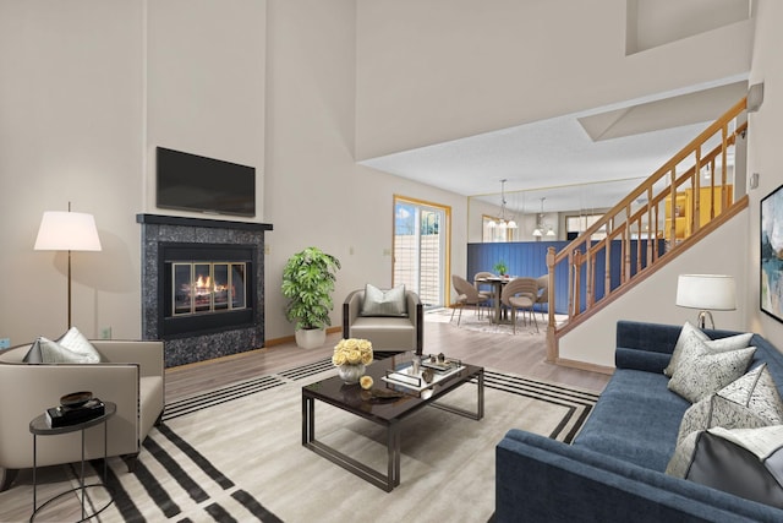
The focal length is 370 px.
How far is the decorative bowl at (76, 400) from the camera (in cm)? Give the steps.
Edges: (59, 405), (94, 397)
True span ≈ 17.3 cm
Span in the image = √((94 − 59)² + (405 − 397)²) = 36 px
Distance from the camera = focal length × true span / span in the image = 370 × 17.3 / 36 = 177.8 cm
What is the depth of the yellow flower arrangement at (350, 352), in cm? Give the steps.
Edges: (331, 356), (373, 354)
True span ≈ 26.9 cm
Span in the image = √((373 − 331)² + (356 − 354)²) = 42 px
Distance from the camera = focal length × true span / span in the image = 370 × 26.9 / 42 = 237.0 cm
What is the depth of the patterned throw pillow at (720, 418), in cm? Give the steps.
Edges: (666, 473), (761, 415)
True span ≈ 34.6 cm
Span in the image = √((761 − 666)² + (473 − 415)²) = 111 px
Distance from the camera = focal length × true span / span in the image = 370 × 34.6 / 111 = 115.3 cm
